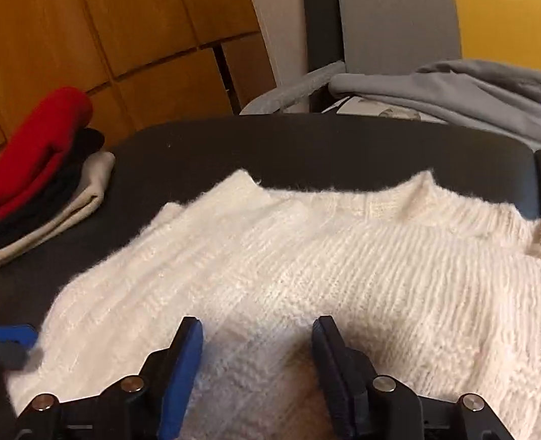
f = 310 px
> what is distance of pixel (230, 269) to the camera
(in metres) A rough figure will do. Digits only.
0.18
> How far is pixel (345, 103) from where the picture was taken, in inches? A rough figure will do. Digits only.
28
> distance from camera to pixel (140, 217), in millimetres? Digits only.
301
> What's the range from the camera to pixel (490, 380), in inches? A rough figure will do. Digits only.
3
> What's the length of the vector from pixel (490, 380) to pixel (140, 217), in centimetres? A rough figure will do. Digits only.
32
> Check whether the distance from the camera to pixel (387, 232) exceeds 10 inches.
no
